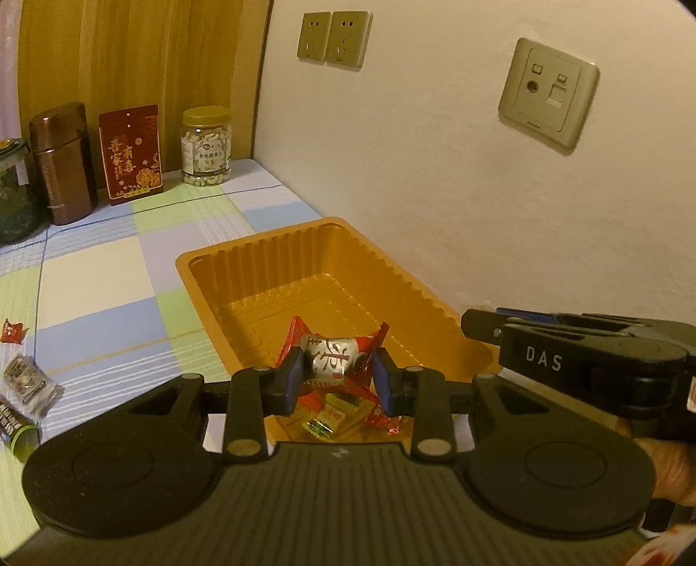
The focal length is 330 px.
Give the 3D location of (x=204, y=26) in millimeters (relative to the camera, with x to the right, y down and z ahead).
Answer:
(-251, -466, 438)

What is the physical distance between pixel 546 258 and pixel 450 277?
0.408 feet

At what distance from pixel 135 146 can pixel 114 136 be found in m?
0.04

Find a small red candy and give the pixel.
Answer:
[12, 331]

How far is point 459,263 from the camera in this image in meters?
0.35

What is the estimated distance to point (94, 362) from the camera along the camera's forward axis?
0.825 feet

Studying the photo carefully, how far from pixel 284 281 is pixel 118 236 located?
0.908 feet

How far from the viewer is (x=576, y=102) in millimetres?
192

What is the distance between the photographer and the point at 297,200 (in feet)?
1.85

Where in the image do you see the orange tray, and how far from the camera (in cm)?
(270, 257), 36.2 cm

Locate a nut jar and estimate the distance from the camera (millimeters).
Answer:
(205, 146), 511 millimeters

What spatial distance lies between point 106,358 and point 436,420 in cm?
32.4

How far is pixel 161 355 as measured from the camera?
0.28 meters

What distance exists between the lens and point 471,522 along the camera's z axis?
0.127ft

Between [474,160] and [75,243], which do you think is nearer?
[474,160]

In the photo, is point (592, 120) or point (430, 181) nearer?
point (592, 120)

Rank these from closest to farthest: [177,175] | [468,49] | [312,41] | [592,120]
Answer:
[592,120]
[468,49]
[312,41]
[177,175]

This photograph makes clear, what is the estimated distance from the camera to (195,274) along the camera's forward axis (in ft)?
1.01

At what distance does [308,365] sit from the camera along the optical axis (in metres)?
0.15

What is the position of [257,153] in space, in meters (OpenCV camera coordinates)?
(-0.181, -0.272, 0.678)
